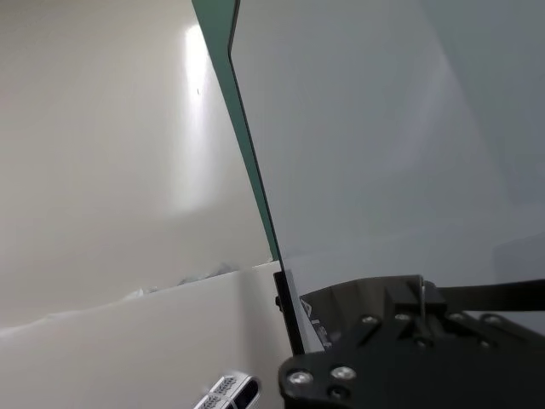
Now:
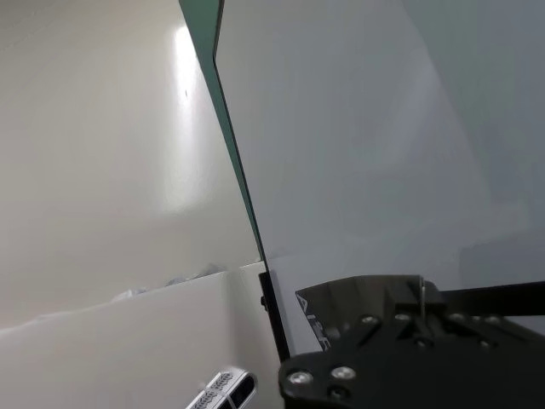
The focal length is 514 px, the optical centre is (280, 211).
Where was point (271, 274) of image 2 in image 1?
[286, 274]
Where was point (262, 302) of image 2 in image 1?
[277, 303]
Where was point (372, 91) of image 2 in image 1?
[410, 73]
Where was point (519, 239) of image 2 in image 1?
out of view
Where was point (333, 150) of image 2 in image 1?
[361, 140]
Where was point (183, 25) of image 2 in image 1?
[195, 24]
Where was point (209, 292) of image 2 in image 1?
[221, 292]
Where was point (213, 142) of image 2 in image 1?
[225, 141]
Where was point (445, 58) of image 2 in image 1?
[501, 30]
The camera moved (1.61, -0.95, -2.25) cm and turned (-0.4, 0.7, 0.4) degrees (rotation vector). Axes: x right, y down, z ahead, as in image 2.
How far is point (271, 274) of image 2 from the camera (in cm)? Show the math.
Same point in image 1: (286, 274)
Lens distortion: small
With the camera's turn undone = (286, 274) rotated by (0.4, -0.7, -0.4) degrees = (280, 270)
Disparity in x = 280 - 271 = 9 px, too small to triangulate
Depth by eye ~ 91.0 cm
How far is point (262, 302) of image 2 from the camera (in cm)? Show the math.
Same point in image 1: (277, 303)
Lens distortion: small
With the camera's turn undone = (277, 303) rotated by (0.4, -0.7, -0.4) degrees = (271, 299)
Disparity in x = 271 - 262 = 9 px, too small to triangulate
Depth by eye ~ 94.0 cm
